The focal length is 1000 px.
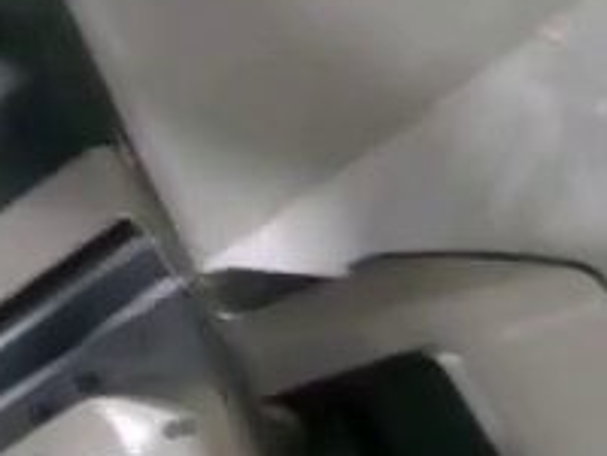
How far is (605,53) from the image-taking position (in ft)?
3.039

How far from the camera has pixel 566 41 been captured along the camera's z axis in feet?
3.124

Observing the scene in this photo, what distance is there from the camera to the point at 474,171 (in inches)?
36.98

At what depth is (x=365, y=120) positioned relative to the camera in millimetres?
996

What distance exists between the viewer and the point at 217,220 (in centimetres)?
103.7

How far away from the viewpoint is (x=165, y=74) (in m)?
0.882

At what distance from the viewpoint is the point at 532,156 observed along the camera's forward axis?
912 mm
